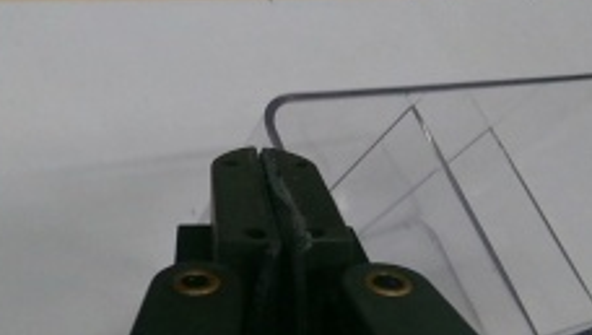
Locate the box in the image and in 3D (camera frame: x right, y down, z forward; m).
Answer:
(505,203), at (0.096, 0.017, 0.279)

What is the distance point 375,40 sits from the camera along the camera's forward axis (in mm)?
303

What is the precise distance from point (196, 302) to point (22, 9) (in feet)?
0.65

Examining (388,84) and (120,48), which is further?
(388,84)

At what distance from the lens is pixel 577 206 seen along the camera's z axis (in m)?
0.30

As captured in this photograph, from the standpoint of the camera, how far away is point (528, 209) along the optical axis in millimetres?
284

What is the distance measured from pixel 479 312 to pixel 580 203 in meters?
0.10

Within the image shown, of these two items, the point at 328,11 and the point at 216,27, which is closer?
the point at 216,27

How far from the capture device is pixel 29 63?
208mm

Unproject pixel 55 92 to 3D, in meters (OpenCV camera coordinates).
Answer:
(-0.092, -0.029, 0.206)

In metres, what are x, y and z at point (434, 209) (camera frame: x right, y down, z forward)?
(0.059, 0.018, 0.253)

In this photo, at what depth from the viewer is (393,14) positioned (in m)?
0.32

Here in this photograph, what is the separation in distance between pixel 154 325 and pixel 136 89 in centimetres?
17.4

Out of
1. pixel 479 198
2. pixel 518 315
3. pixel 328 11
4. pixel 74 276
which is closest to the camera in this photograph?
pixel 74 276

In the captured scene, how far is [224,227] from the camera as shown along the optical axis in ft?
0.28

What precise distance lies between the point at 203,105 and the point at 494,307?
147 mm

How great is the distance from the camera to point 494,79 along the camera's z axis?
32.7 centimetres

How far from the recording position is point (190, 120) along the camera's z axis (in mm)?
227
